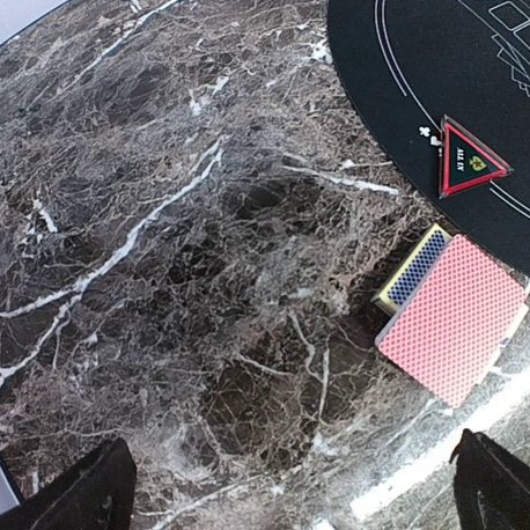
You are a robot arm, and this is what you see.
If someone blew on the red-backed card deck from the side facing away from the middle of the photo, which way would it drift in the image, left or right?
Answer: left
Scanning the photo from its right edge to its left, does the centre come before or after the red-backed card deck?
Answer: after
